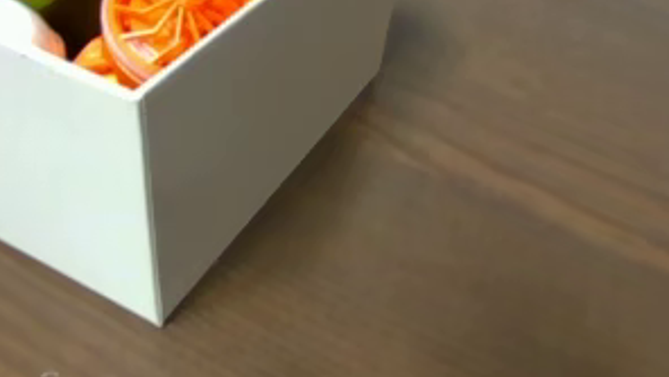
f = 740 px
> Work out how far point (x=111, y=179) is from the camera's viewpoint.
Roughly 20.9 centimetres
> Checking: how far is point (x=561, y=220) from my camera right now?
Roughly 31.5 centimetres
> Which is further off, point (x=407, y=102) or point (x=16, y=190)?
Point (x=407, y=102)
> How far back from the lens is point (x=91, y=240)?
Roughly 23.7 centimetres
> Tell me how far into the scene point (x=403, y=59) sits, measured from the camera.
Roughly 38.5 centimetres
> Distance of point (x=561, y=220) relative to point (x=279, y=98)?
Roughly 13.6 centimetres
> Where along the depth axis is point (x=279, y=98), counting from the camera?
Roughly 26.5 centimetres
